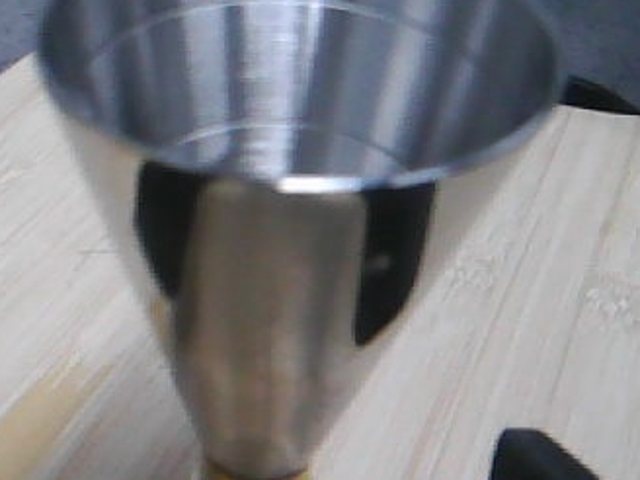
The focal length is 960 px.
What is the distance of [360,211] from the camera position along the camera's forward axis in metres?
0.076

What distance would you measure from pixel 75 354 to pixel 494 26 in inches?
5.21

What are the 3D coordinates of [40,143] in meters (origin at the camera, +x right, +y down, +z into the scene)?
(-0.078, -0.027, 0.263)

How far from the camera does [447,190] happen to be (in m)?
0.078

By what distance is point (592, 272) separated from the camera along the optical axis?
0.244 m

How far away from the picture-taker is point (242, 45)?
0.116m

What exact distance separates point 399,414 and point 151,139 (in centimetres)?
10.8

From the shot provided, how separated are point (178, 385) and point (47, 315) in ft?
0.392

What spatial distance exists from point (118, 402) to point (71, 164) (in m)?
0.084

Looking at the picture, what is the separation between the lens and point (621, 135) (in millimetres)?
292

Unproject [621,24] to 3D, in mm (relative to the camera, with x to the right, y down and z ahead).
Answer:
(117, -84, 387)

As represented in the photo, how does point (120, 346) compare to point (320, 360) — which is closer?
point (320, 360)

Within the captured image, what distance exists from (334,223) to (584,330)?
0.537 ft

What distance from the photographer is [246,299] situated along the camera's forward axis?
8.4 centimetres

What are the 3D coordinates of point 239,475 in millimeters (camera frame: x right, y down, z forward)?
(-10, 28, 114)

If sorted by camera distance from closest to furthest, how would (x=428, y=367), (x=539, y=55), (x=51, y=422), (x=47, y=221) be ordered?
(x=539, y=55) < (x=51, y=422) < (x=428, y=367) < (x=47, y=221)

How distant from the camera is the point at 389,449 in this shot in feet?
0.643

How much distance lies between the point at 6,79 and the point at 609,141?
180 mm

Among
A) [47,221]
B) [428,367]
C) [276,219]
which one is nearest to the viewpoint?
[276,219]

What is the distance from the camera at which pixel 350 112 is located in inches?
4.67

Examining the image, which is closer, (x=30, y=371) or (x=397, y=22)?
(x=397, y=22)

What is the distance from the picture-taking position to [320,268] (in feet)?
0.264

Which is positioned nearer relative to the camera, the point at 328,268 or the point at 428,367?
the point at 328,268
